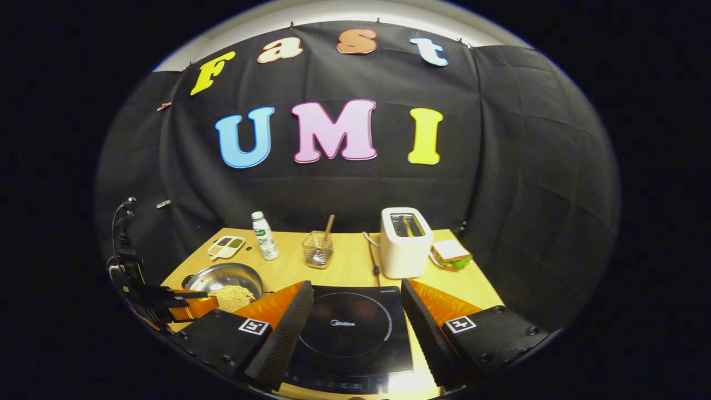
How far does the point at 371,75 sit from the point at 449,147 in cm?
55.9

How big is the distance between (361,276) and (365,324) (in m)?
0.216

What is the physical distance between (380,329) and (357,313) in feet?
0.226

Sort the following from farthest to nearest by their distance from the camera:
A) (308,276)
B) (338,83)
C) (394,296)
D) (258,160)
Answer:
1. (258,160)
2. (338,83)
3. (308,276)
4. (394,296)

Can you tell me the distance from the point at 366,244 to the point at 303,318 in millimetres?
596

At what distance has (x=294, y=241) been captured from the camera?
0.720 meters

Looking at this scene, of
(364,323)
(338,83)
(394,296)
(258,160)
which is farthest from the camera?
(258,160)

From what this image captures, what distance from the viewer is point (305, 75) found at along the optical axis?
2.000ft

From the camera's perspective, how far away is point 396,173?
0.822m

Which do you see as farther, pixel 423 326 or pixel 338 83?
pixel 338 83

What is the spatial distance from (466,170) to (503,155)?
24.2 cm

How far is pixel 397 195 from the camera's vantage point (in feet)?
2.839

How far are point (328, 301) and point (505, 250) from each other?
34.96 inches

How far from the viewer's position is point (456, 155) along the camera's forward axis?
79.0cm

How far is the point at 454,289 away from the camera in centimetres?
40.5

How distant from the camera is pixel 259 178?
0.804 m

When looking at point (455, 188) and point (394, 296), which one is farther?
point (455, 188)

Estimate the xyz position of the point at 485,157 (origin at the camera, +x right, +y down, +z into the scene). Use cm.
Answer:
(70.2, -29.2, 75.6)

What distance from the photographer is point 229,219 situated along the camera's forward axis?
2.673 feet

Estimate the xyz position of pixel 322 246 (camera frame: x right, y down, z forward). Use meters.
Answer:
(-0.105, 0.147, 0.533)

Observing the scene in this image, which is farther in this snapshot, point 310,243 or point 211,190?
point 211,190

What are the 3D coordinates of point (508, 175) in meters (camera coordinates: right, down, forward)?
(0.757, -0.166, 0.636)

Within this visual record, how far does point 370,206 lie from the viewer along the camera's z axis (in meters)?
0.885
